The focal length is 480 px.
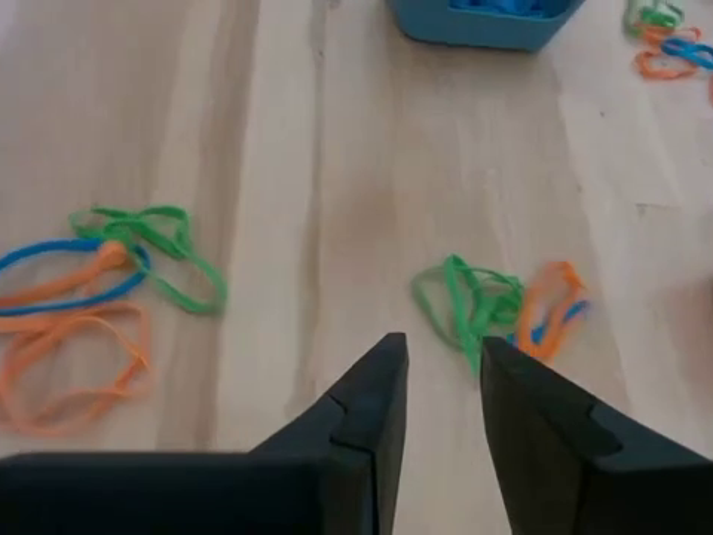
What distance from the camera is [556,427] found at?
0.06 m

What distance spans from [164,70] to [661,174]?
367 millimetres

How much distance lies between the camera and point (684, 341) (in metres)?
0.30

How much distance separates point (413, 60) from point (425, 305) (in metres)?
0.20

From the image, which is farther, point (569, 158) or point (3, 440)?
point (569, 158)

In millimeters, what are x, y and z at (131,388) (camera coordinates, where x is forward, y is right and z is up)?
(232, -103, -56)

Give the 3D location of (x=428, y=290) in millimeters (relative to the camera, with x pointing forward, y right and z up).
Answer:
(280, 43, -13)

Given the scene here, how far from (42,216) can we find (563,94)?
36.5 centimetres

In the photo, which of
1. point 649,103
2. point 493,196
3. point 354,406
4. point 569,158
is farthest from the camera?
point 649,103

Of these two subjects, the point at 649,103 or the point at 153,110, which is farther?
the point at 649,103

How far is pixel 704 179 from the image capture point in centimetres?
36.5

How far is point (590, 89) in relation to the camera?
38.5 cm

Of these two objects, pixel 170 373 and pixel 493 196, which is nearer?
pixel 170 373

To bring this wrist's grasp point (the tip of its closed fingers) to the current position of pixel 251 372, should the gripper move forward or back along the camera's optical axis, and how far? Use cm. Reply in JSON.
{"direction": "forward", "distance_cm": 13.6}

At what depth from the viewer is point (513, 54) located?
1.256 ft

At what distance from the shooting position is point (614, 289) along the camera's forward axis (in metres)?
0.30

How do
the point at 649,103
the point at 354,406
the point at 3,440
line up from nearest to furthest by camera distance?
the point at 354,406 < the point at 3,440 < the point at 649,103

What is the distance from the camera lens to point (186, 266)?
10.29 inches

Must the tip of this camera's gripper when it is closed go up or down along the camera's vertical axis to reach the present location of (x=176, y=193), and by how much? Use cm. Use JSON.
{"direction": "up", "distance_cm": 6.0}

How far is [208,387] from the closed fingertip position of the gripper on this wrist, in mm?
164

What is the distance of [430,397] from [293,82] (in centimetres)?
22.2

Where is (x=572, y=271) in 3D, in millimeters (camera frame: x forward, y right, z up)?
(298, 139, -2)

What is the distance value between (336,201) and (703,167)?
0.31 m

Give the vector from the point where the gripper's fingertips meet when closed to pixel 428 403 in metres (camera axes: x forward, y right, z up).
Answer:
(0.145, 0.018, -0.053)

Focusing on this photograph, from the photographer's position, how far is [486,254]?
29.8 cm

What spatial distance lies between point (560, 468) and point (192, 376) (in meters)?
0.21

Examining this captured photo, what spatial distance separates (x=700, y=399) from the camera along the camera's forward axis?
281mm
